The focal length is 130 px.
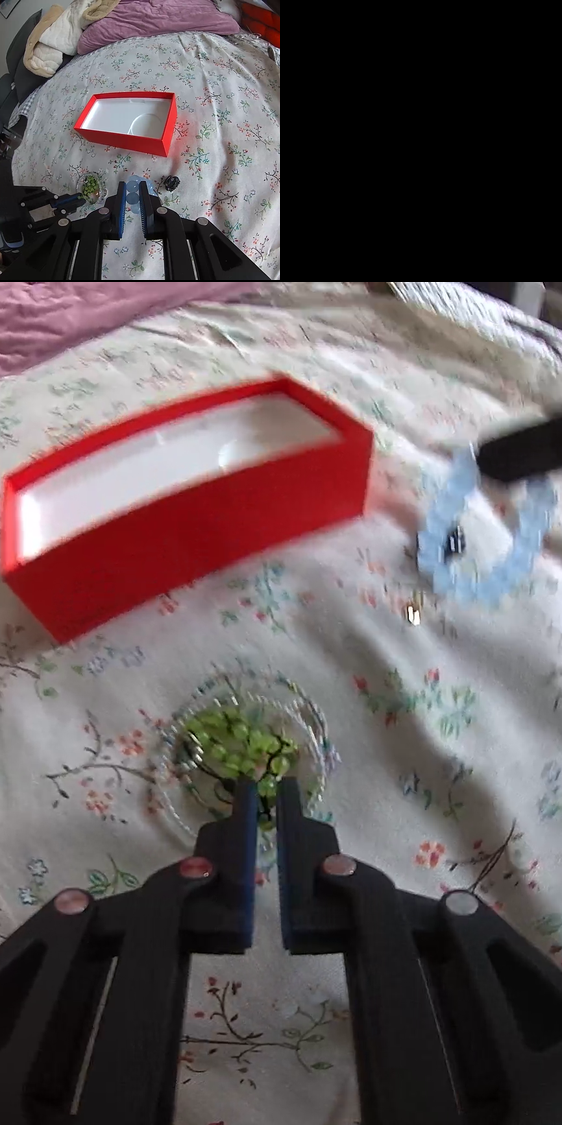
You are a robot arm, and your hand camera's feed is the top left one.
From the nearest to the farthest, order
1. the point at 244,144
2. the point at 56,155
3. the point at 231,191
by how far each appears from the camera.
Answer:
1. the point at 231,191
2. the point at 244,144
3. the point at 56,155

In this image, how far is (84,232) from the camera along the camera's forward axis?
52mm

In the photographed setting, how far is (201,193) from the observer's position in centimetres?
16.7

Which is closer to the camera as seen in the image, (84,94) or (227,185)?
(227,185)

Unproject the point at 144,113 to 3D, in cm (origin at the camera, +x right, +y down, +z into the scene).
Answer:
(0.7, -4.6, 22.4)

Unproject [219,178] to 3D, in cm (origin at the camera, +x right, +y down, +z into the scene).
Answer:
(12.1, 5.5, 16.9)

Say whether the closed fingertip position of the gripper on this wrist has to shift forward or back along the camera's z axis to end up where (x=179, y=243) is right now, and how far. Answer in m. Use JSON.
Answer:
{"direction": "back", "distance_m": 0.079}

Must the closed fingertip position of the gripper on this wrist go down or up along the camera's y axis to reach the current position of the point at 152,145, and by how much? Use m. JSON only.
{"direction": "up", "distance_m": 0.040}

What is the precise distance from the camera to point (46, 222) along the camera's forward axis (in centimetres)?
12.0

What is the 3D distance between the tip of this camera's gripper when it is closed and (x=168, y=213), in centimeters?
6.0

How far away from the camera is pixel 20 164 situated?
1.152ft

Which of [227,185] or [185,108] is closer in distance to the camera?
[227,185]

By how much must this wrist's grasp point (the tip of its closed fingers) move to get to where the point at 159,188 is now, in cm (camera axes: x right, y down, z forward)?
(3.5, 2.6, 6.4)

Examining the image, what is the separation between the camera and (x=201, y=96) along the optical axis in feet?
0.810

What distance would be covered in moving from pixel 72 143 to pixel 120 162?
0.483 feet

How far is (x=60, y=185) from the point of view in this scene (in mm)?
250

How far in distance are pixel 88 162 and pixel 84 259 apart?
0.760ft

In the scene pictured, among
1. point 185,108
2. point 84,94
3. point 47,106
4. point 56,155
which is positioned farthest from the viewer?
point 47,106

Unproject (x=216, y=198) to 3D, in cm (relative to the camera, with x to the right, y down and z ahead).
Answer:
(11.5, 8.3, 15.8)

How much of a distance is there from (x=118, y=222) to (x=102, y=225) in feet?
0.034

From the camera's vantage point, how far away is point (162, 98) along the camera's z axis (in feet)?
0.726

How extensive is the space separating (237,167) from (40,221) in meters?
0.301

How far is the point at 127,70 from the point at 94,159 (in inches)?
10.49

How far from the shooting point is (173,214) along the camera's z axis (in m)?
0.069

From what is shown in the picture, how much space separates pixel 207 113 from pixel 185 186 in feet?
0.465

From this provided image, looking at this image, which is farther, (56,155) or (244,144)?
(56,155)

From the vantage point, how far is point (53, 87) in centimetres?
48.6
